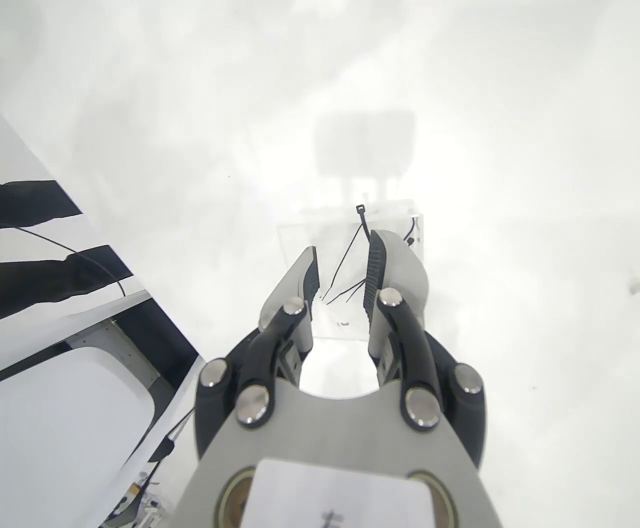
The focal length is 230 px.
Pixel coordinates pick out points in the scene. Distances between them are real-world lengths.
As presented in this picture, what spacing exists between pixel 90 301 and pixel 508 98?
188.2cm

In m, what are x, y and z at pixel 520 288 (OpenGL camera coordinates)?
(0.132, -0.030, -0.163)

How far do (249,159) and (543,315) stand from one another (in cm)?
25.5

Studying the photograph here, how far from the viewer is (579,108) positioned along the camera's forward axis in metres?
0.122

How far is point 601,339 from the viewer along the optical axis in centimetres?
16.1

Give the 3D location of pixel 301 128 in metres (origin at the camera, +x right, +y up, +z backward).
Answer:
(-0.027, 0.085, -0.159)

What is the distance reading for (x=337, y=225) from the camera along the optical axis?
180mm

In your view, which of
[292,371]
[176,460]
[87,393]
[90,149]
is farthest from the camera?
[176,460]

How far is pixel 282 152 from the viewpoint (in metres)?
0.169

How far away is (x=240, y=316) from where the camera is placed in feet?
0.804

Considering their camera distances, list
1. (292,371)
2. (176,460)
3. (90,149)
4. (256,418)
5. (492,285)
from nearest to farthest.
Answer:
(256,418)
(292,371)
(492,285)
(90,149)
(176,460)

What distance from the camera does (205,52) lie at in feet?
0.515

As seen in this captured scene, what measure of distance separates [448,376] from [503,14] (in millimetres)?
176

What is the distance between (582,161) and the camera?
0.426ft

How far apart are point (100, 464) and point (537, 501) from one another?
488 millimetres

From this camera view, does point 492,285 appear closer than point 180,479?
Yes

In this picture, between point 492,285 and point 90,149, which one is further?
point 90,149

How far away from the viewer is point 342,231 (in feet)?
0.591

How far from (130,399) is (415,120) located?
1.488 feet

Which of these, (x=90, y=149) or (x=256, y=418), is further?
(x=90, y=149)

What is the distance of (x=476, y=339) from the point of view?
0.185 m

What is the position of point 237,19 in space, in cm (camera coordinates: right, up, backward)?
(-6.6, 14.8, -14.5)

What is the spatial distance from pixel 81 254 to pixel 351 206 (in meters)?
1.051
